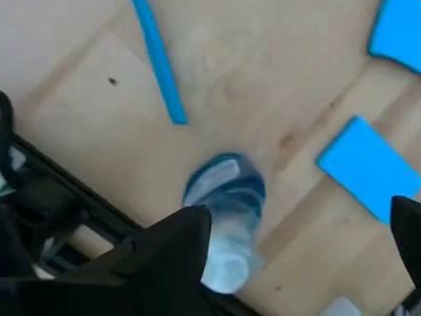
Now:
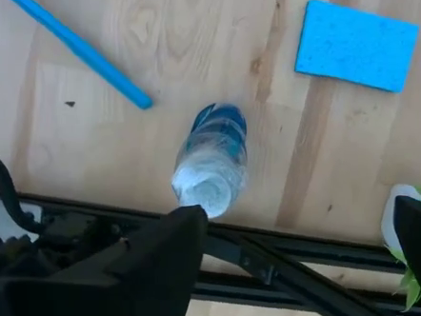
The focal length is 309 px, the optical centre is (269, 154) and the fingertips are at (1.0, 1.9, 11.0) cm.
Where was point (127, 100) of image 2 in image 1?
[164, 107]
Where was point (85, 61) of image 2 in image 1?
[150, 56]
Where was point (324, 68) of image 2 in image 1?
[340, 173]
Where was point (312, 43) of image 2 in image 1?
[341, 150]
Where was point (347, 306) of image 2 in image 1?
out of view
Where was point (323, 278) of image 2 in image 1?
out of view
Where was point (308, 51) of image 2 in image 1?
[335, 153]
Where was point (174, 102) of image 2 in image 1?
[205, 131]
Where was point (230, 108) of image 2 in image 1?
[250, 164]
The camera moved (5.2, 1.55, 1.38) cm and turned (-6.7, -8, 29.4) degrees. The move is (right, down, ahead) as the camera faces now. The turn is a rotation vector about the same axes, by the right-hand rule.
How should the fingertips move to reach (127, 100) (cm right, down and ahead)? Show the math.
In image 1: (164, 107)
Lens distortion: small
Corrected for the turn = (164, 107) rotated by (6.7, 8, -29.4) degrees = (189, 120)
Parallax in x = 189 - 127 = 62 px
Pixels from centre = 189 - 269 = -80 px
Depth = (focal length * move right - pixels from centre * move ahead) / parallax = (309 * 5.2 - (-80) * 1.38) / 62 = (1606.8 - (-110.4)) / 62 = 1717.2 / 62 = 27.7 cm
Right of the camera = (x - centre x) * depth / focal length = (127 - 269) * 27.7 / 309 = -12.7 cm
Down from the camera = (y - centre y) * depth / focal length = (100 - 154) * 27.7 / 309 = -4.8 cm
Offset = (right, down, depth) - fingertips = (-12.7, -4.8, 27.7) - (1.0, 1.9, 11.0) = (-13.7, -6.7, 16.7) cm
Is that point where the fingertips would close? no
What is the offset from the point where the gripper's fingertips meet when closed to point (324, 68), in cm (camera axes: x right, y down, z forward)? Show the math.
In image 1: (340, 173)
Lens distortion: small
Corrected for the turn = (340, 173) rotated by (6.7, 8, -29.4) degrees = (377, 88)
Parallax in x = 377 - 324 = 53 px
Pixels from centre = 377 - 269 = 108 px
Depth = (focal length * move right - pixels from centre * move ahead) / parallax = (309 * 5.2 - 108 * 1.38) / 53 = (1606.8 - 149.04) / 53 = 1457.76 / 53 = 27.5 cm
Right of the camera = (x - centre x) * depth / focal length = (324 - 269) * 27.5 / 309 = 4.9 cm
Down from the camera = (y - centre y) * depth / focal length = (68 - 154) * 27.5 / 309 = -7.7 cm
Offset = (right, down, depth) - fingertips = (4.9, -7.7, 27.5) - (1.0, 1.9, 11.0) = (3.9, -9.6, 16.5) cm
Is that point where the fingertips would close? no
